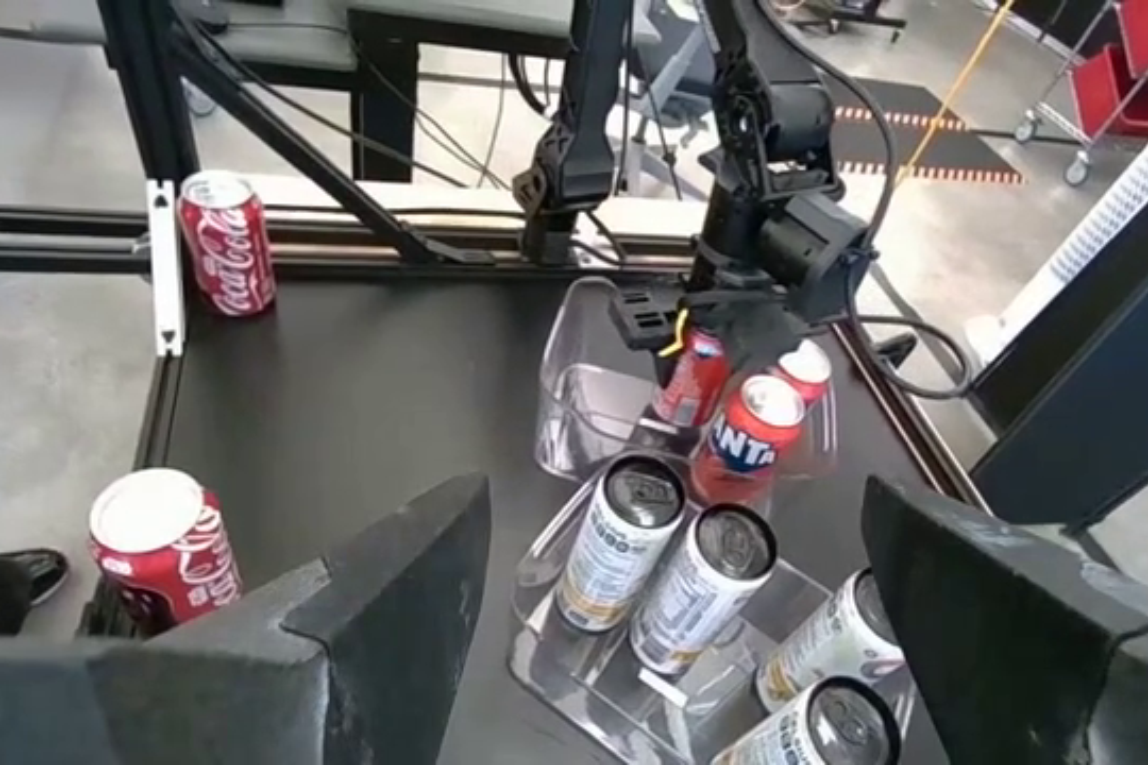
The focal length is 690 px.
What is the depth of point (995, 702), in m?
0.075
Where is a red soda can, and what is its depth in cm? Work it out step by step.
Location: (755, 428)
Endpoints: (713, 423), (777, 460)
Span in pixels = √((777 - 713)² + (460 - 423)²) = 74 px
Physical span ≈ 6.2 cm
Distance = focal length × physical span / span in pixels = 690 × 6.2 / 74 = 57.8 cm
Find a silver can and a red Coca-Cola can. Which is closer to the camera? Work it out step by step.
Silver can: pixel (632, 521), depth ≈ 42.1 cm
Red Coca-Cola can: pixel (222, 202), depth ≈ 57.4 cm
Compare the depths: 42.1 < 57.4
Closer to the camera: silver can
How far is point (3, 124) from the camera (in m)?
2.032
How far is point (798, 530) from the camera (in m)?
0.647
